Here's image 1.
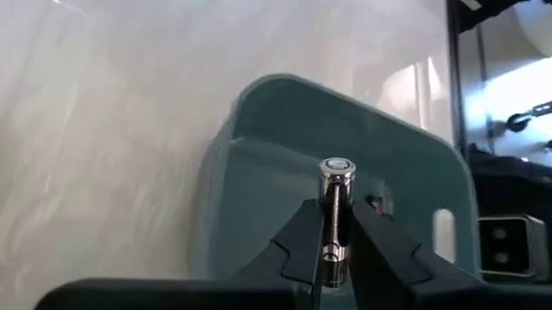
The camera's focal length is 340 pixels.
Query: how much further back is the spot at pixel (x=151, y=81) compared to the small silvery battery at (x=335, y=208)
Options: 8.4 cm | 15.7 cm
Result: 8.4 cm
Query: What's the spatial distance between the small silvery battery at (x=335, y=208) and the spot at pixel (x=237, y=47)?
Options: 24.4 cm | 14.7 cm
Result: 14.7 cm
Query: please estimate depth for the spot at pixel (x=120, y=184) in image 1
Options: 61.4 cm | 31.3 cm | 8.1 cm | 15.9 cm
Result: 15.9 cm
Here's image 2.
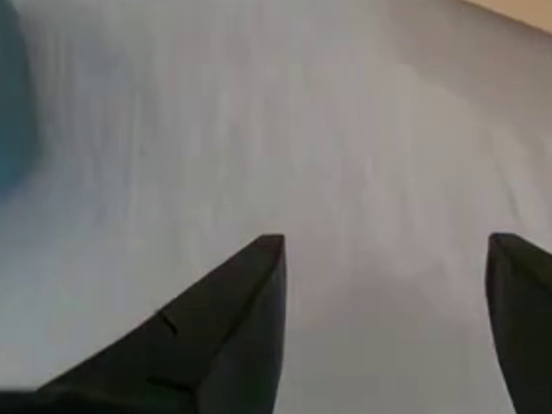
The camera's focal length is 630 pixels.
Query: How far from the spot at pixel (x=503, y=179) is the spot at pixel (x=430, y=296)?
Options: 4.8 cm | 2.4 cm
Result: 4.8 cm
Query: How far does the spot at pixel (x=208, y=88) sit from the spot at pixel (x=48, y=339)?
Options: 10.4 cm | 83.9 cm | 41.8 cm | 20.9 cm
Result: 10.4 cm
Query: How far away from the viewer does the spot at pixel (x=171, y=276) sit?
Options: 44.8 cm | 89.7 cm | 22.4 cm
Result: 22.4 cm
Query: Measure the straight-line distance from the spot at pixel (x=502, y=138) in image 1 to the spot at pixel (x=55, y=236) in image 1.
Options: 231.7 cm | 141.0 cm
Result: 231.7 cm
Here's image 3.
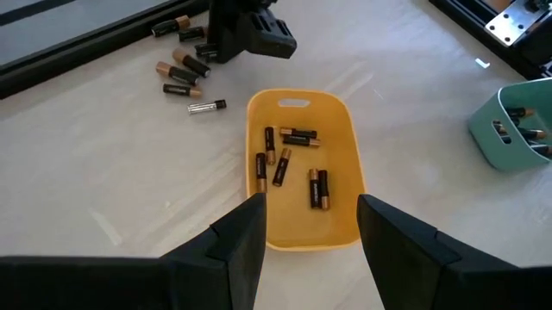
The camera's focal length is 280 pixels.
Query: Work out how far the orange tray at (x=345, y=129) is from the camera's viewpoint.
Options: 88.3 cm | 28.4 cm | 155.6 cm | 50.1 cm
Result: 28.4 cm
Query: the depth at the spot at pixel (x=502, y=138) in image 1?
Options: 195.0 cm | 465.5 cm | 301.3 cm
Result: 195.0 cm
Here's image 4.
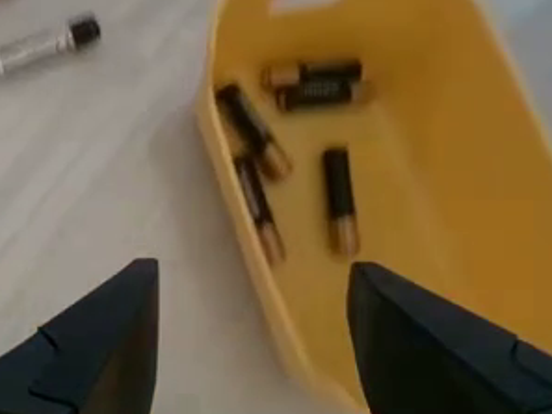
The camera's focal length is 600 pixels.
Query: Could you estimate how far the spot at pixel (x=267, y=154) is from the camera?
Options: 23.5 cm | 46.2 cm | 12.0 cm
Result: 23.5 cm
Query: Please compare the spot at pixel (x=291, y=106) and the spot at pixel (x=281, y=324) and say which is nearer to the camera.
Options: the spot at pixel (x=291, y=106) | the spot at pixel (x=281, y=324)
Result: the spot at pixel (x=281, y=324)
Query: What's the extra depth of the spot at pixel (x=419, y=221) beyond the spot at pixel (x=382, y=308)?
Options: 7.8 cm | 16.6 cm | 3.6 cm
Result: 16.6 cm
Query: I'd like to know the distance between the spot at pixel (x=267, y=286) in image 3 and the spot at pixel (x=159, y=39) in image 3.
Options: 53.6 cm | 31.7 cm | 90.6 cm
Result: 31.7 cm
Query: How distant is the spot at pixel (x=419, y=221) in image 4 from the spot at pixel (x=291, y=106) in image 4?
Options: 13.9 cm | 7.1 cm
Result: 7.1 cm
